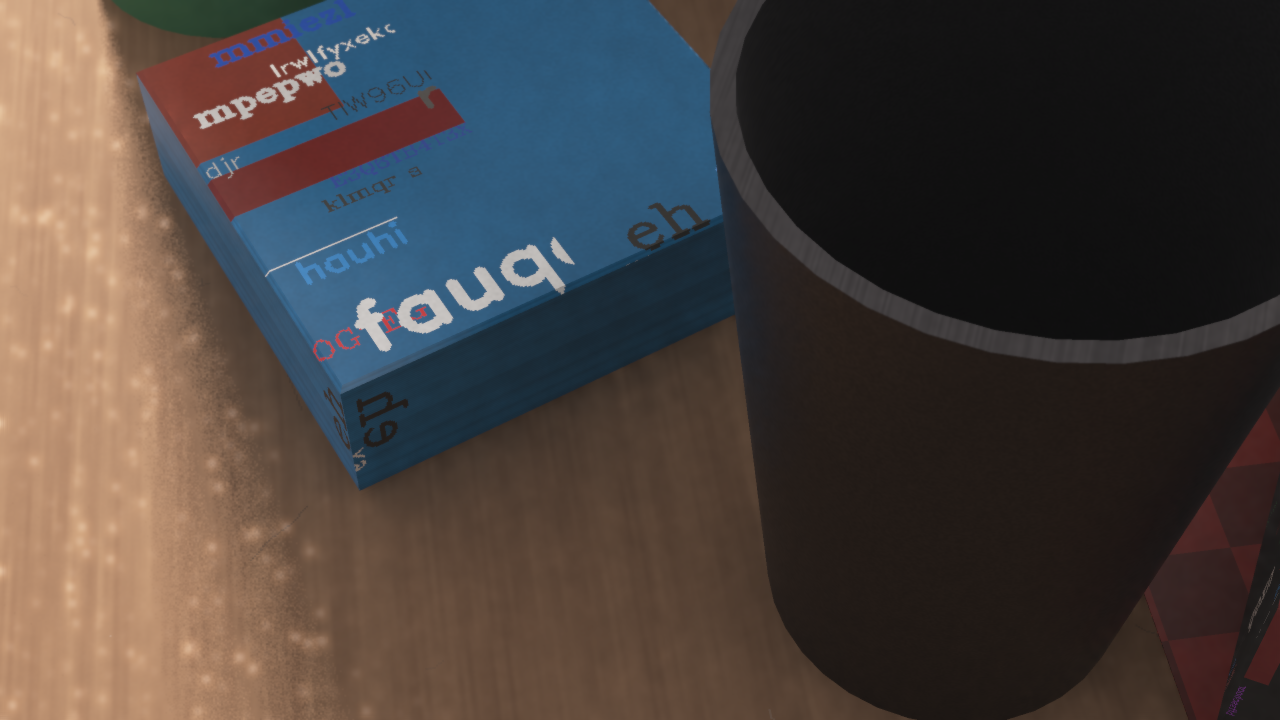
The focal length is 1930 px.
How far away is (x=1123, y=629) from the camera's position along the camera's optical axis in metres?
0.289

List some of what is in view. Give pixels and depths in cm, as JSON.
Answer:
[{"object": "box", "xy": [450, 204], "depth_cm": 30.7}]

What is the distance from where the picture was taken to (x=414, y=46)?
1.082 ft

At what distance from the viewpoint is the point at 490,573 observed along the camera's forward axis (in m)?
0.295

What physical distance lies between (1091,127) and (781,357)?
66 mm

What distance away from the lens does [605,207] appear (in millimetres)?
306

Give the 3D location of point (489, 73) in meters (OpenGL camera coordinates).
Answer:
(-0.025, 0.048, -0.326)

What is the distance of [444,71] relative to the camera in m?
0.326

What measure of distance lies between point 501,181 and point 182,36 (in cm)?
9.5

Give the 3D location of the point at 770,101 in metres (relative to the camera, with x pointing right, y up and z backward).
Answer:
(0.016, 0.032, -0.240)

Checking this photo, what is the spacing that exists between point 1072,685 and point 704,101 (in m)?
0.112

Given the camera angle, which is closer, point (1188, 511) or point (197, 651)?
point (1188, 511)

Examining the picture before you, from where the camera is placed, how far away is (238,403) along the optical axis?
0.316 metres

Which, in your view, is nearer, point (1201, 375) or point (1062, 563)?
point (1201, 375)

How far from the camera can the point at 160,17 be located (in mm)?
369

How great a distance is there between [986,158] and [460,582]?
3.97 inches

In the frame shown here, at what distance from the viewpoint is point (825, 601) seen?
264 mm

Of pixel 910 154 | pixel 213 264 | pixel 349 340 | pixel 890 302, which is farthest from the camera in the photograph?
pixel 213 264
